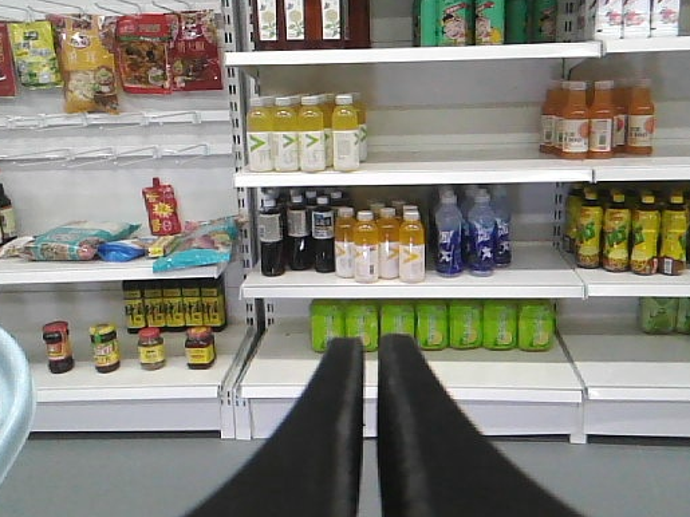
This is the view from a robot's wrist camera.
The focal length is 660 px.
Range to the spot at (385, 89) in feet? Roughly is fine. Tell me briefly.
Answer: 6 feet or so.
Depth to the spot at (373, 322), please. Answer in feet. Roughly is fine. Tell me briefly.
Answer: Depth: 6 feet.
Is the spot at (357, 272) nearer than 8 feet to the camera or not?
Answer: Yes
